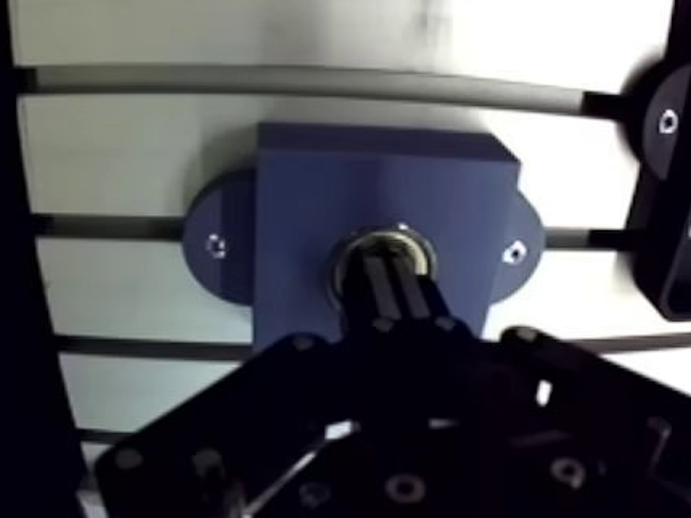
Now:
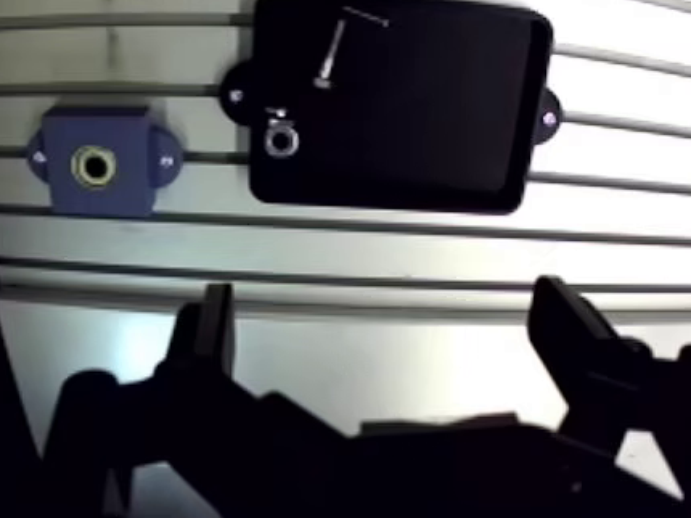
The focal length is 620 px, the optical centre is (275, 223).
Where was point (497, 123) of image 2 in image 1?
out of view
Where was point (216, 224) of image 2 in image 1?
hidden
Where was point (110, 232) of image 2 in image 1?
hidden
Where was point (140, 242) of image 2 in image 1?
hidden
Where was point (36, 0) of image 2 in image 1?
out of view
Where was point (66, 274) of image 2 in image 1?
hidden
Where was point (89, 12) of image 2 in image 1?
out of view
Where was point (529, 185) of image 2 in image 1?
out of view
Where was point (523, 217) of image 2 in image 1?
out of view
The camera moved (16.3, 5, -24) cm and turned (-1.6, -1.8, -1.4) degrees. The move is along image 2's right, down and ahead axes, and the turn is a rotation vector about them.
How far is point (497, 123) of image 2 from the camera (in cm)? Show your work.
Match in image 1: out of view, so can't triangulate
Estimated depth ≈ 41.4 cm
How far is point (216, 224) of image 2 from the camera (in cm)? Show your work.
Match in image 1: hidden, so can't triangulate
Estimated depth ≈ 46.8 cm
